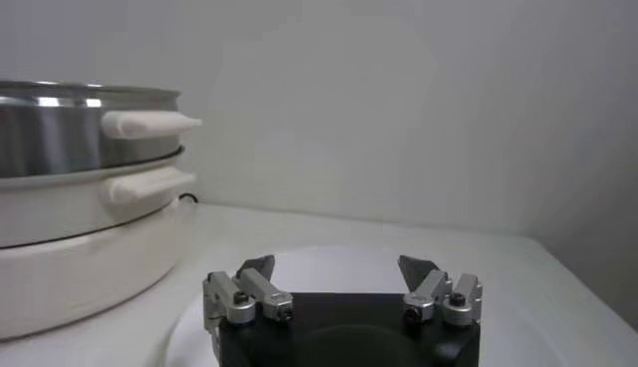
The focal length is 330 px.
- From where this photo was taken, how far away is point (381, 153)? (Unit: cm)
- about 57.5 cm
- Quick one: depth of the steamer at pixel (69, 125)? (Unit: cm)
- about 26.3 cm
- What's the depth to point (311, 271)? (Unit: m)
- about 0.395 m
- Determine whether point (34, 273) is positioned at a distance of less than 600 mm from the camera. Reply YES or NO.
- YES
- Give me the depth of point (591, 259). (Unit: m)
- about 0.544 m
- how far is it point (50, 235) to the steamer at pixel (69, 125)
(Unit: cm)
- about 9.6 cm
